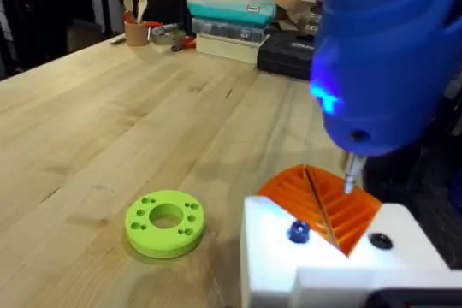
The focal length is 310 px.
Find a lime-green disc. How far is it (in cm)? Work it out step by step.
Position in the image: (162, 243)
Opposite edges: (125, 224), (204, 224)
Span in the image = 204 − 125 = 79 px
Actual span ≈ 8.4 cm
Depth = focal length × actual span ÷ span in the image = 310 × 8.4 ÷ 79 = 33.0 cm
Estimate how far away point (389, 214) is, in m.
0.10
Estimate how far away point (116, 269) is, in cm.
31.1
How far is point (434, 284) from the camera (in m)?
0.07
